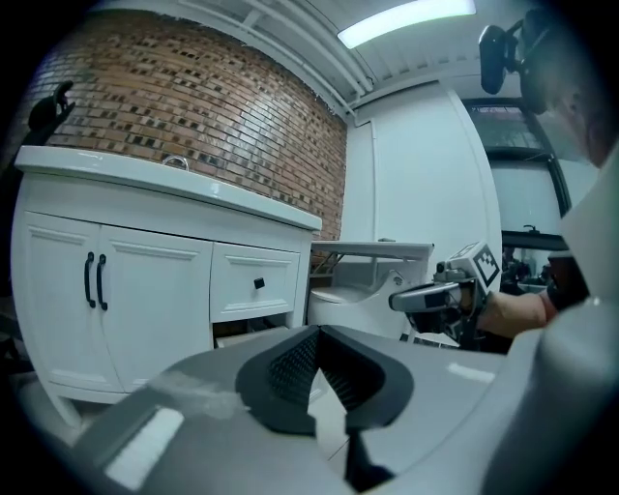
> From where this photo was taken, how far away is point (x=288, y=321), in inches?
20.9 in
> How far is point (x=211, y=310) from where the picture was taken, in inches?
13.0 in
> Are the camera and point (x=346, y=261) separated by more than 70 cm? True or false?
true
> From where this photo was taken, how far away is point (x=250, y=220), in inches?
16.0 in
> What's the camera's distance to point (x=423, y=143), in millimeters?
970 mm
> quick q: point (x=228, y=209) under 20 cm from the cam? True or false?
false
